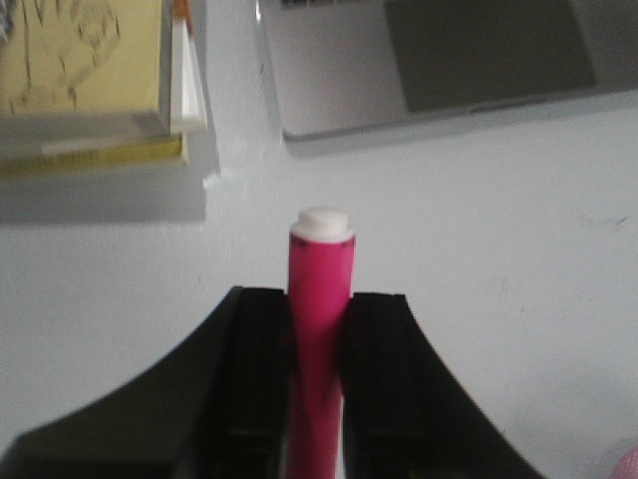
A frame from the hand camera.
Q: Which lies at a shorter distance from the camera: the spot at pixel <203, 354> or the spot at pixel <388, 24>?
A: spot at pixel <203, 354>
Q: Give me the depth of the spot at pixel <194, 388>. Answer in centimetres. Just the number.
A: 7.7
Q: How far from the camera would you say the spot at pixel <429, 90> is? Answer in centimetres. Just the number.
A: 32.7
Q: Say the depth of the spot at pixel <563, 368>. Answer in centimetres. Just the number.
A: 29.3
